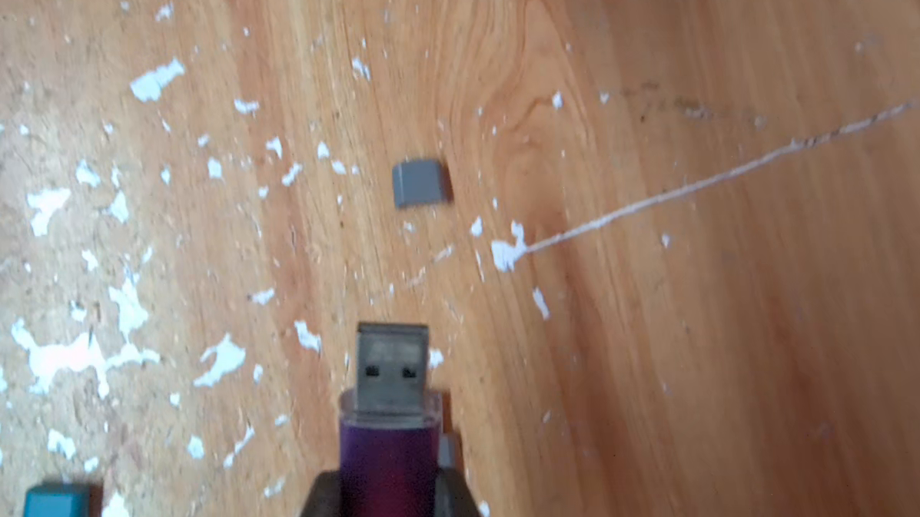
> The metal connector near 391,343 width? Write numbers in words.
twelve millimetres
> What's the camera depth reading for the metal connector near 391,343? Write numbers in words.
ninety-four millimetres
